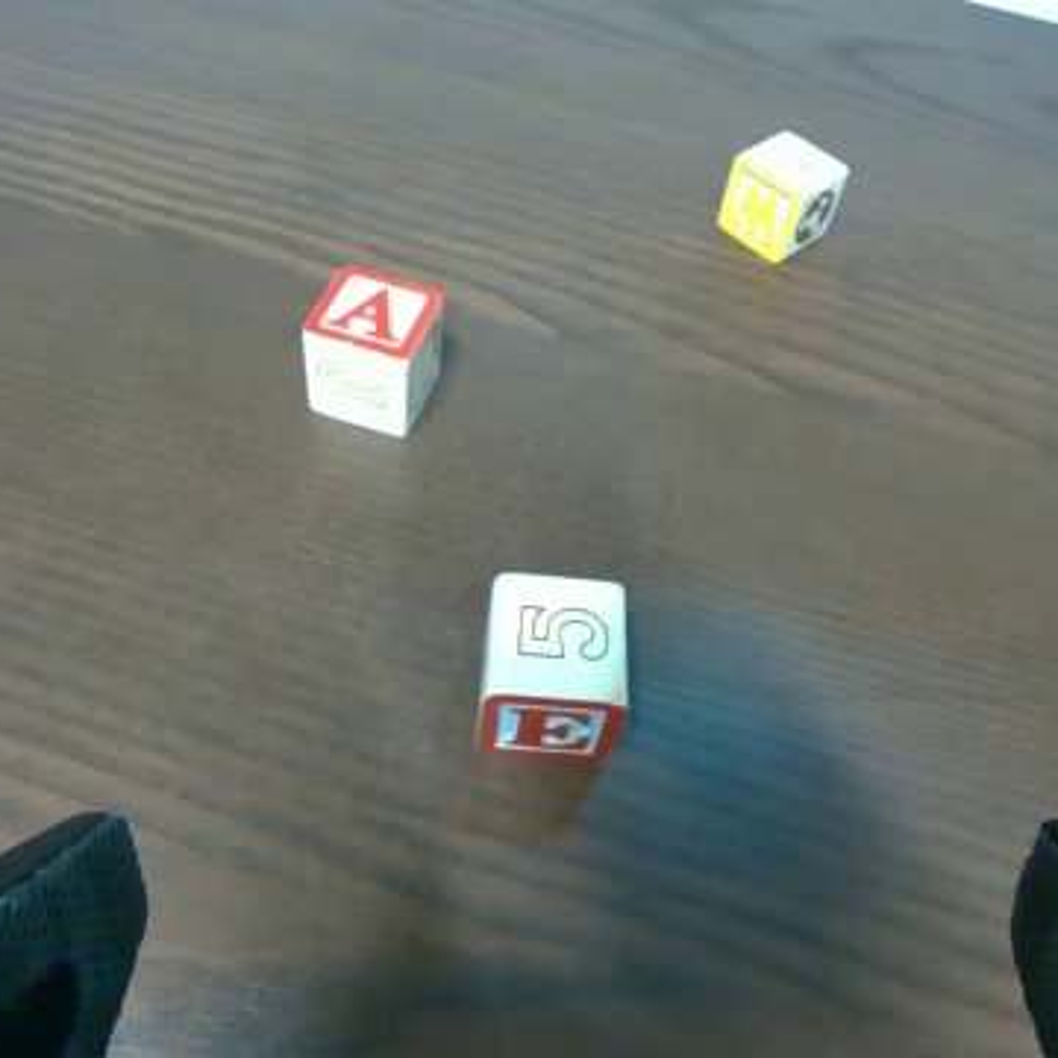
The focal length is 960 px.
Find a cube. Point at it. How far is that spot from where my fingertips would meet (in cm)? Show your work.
Where the fingertips would meet: pixel (562, 869), depth ~ 9.5 cm
Cube: pixel (374, 351), depth ~ 24.8 cm
Ahead = object depth - fingertip depth = 24.8 - 9.5 = 15.3 cm
Right of the fingertips ~ -5.0 cm
Down from the fingertips ~ -8.0 cm
Distance = sqrt(ahead**2 + right**2 + down**2) = sqrt(15.3**2 + (-5.0)**2 + (-8.0)**2) = 18.0 cm
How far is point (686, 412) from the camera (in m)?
0.29
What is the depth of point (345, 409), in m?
0.27
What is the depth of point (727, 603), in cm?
25.4
